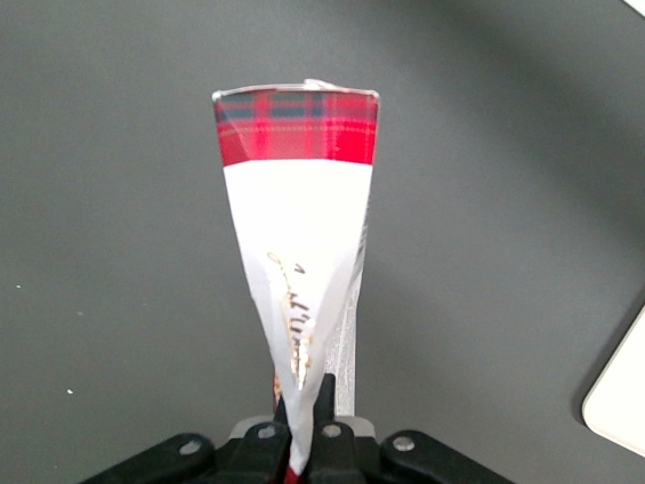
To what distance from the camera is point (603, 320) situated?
538mm

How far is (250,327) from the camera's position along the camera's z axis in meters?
0.564

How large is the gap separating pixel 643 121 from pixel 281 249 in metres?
0.567

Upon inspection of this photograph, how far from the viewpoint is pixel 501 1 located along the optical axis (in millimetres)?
498

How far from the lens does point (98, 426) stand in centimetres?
59.3

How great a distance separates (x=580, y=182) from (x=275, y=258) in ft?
1.706

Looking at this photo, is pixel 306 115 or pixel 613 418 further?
pixel 613 418

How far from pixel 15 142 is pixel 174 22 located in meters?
0.241

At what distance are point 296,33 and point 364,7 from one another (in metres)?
0.083

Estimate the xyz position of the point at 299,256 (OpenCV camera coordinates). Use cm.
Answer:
(-0.6, 0.4, 11.8)

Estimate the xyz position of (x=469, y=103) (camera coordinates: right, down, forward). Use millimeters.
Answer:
(173, -162, 514)

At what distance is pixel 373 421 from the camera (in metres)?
0.571

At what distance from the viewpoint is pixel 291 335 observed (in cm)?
11.5

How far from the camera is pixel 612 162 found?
51.4 centimetres

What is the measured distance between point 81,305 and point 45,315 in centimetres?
5.1

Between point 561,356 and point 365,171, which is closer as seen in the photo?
point 365,171

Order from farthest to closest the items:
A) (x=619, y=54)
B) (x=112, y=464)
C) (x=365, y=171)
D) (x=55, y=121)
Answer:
(x=112, y=464), (x=55, y=121), (x=619, y=54), (x=365, y=171)

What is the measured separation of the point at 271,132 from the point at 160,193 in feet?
1.522

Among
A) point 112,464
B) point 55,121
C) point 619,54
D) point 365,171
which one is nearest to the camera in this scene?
point 365,171

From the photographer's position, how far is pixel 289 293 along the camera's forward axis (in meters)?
0.116

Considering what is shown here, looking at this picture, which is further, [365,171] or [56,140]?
[56,140]

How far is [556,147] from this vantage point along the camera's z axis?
51.5 centimetres

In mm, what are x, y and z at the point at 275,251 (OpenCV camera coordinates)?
(-12, 3, 118)
